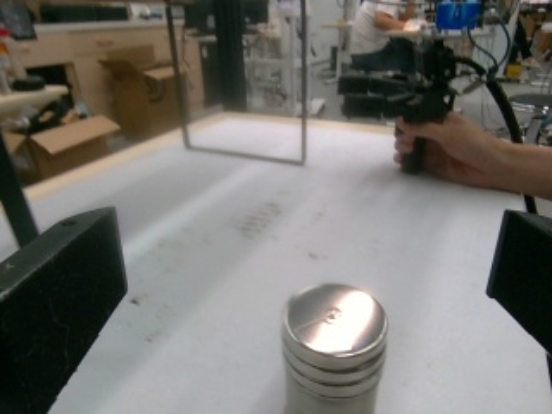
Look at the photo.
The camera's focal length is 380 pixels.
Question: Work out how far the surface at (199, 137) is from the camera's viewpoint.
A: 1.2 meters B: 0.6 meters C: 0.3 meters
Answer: B: 0.6 meters

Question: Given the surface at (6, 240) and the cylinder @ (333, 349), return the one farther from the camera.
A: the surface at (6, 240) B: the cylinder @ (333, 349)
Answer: A: the surface at (6, 240)

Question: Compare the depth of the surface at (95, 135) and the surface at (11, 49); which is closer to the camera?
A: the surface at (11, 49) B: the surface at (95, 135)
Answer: A: the surface at (11, 49)

